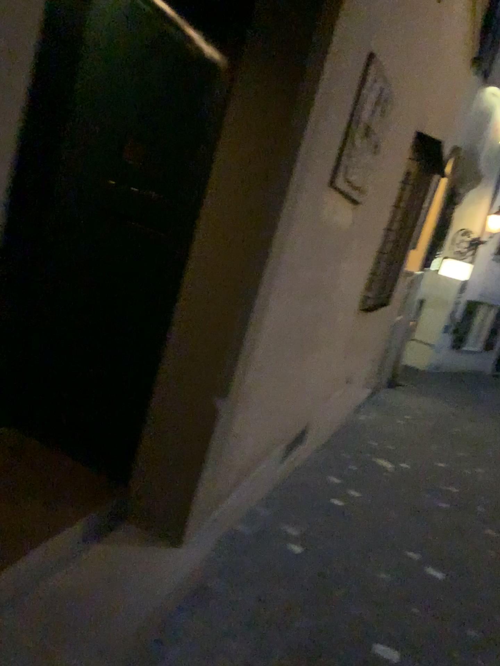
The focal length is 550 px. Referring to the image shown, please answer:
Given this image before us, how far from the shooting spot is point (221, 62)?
78.0 inches

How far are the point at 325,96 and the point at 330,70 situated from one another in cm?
9

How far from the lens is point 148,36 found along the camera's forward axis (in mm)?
2062

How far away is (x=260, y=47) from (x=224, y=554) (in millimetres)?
2196

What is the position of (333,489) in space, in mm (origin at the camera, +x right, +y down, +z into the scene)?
(654, 1272, 4316)

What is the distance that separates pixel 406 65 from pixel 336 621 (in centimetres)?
328

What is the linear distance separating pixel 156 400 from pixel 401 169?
11.4 ft

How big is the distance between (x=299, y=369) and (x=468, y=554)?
6.09 ft

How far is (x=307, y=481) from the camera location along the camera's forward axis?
425 centimetres

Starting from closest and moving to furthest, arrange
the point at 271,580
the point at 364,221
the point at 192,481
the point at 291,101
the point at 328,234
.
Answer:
the point at 291,101 → the point at 192,481 → the point at 271,580 → the point at 328,234 → the point at 364,221

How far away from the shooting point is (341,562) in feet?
10.1

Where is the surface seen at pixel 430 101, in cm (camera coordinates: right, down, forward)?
(147, -183, 452)

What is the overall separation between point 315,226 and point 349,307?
1.92 meters

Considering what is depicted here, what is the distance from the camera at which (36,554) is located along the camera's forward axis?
6.41ft

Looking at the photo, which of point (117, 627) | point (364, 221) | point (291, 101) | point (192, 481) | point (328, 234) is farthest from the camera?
point (364, 221)

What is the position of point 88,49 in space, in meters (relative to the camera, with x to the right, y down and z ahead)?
(-0.62, -1.07, 2.15)

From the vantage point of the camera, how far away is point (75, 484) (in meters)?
2.23

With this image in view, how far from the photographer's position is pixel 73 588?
1.86m

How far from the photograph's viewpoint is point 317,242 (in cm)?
290

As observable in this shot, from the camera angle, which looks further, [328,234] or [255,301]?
[328,234]

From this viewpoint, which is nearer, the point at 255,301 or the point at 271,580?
the point at 255,301

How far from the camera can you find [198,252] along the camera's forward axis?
81.8 inches
